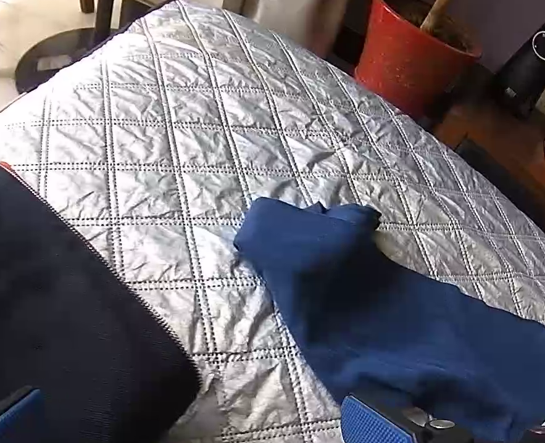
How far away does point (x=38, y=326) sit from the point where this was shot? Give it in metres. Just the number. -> 0.19
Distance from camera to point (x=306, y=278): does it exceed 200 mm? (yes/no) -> Yes
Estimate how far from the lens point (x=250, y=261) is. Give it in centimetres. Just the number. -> 31
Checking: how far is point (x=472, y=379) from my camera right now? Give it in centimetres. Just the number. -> 30
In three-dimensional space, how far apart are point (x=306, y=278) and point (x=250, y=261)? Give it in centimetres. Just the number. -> 4
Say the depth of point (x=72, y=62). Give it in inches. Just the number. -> 38
